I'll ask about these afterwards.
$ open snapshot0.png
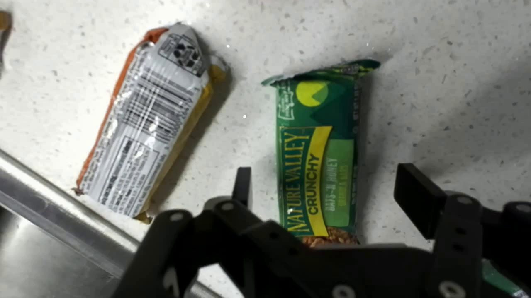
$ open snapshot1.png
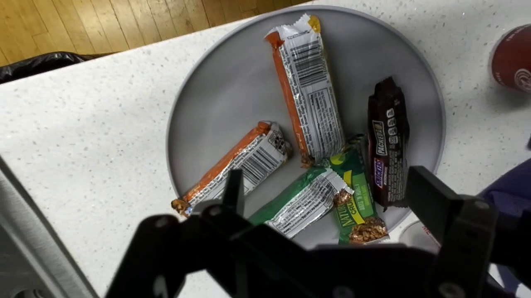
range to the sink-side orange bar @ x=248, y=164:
28.0 centimeters
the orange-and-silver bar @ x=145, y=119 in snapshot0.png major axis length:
10.6 centimeters
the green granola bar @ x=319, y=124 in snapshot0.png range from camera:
14.5 centimeters
